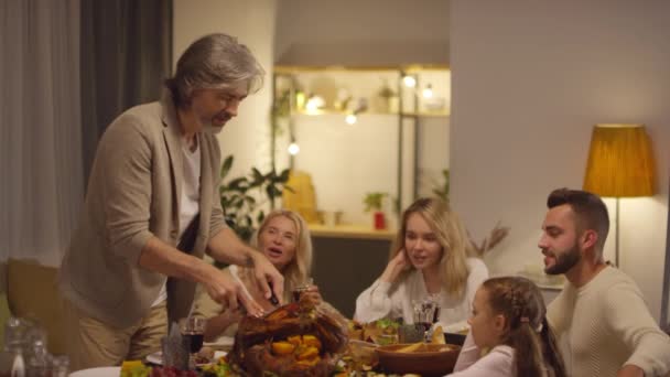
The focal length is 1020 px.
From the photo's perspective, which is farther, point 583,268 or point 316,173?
point 316,173

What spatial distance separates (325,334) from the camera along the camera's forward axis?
2.45m

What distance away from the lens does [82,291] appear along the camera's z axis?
9.22 feet

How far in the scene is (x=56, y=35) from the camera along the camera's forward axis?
477cm

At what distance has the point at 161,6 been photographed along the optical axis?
5652 mm

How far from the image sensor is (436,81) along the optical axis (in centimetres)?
721

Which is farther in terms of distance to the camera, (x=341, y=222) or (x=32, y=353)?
(x=341, y=222)

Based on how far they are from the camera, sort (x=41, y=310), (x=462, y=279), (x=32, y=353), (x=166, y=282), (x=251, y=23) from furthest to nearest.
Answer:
(x=251, y=23)
(x=41, y=310)
(x=462, y=279)
(x=166, y=282)
(x=32, y=353)

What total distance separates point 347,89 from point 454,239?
3555 mm

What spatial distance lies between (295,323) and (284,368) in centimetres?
14

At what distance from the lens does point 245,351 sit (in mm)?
2422

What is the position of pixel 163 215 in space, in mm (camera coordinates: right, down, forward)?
(-460, 72, 2740)

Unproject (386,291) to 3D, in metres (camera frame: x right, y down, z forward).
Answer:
(0.20, 0.40, 3.99)

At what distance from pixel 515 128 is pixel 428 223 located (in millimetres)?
1353

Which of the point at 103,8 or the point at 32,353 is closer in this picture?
the point at 32,353

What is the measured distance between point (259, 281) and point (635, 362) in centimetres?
99

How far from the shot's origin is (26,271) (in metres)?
4.58

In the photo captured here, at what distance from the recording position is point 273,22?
24.5ft

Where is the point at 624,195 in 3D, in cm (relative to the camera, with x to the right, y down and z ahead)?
(133, 3, 469)

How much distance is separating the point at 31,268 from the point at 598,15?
2.91m

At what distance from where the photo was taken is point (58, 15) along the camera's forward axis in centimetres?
479

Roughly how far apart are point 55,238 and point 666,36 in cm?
303

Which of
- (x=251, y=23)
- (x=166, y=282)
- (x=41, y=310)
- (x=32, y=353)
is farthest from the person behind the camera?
(x=251, y=23)
